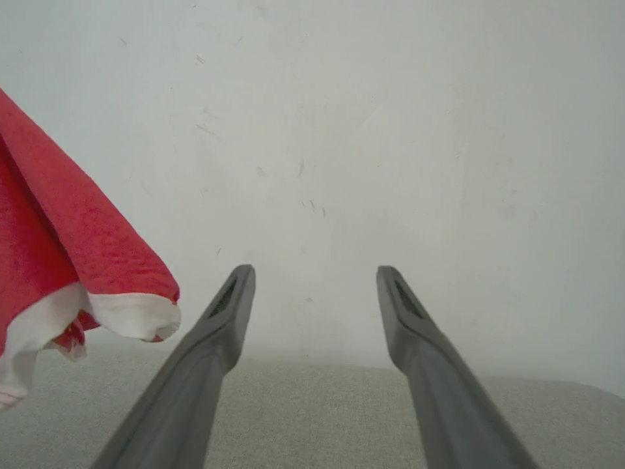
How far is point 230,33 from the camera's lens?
439 mm

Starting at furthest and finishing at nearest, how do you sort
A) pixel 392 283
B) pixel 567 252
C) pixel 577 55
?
pixel 567 252, pixel 577 55, pixel 392 283

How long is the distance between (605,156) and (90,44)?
2.459 ft

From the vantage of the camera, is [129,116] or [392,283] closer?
[392,283]

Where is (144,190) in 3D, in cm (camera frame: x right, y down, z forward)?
(-27.7, -7.2, 52.8)

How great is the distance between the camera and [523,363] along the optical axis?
1.653 ft

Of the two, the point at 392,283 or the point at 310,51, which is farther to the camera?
the point at 310,51

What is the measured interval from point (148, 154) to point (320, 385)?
0.428 m

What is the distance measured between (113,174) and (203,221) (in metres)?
0.170

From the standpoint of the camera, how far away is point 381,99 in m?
0.430

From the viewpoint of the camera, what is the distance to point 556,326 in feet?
1.571

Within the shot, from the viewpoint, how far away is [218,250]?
537 millimetres

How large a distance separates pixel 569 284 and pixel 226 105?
0.566 meters

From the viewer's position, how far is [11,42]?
0.498 meters

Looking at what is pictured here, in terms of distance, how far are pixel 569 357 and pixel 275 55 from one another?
63.3cm

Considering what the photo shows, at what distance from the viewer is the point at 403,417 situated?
1.100 feet

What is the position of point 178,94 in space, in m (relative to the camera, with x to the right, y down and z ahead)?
(-0.200, -0.207, 0.474)

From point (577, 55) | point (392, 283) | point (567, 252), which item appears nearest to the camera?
point (392, 283)

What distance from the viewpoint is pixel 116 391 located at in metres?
0.369

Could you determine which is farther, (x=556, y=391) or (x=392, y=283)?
(x=556, y=391)

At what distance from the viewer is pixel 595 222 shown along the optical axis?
0.429 meters

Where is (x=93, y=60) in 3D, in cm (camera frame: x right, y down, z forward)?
(-33.7, -26.6, 48.2)

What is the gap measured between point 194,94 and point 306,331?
41.4 centimetres
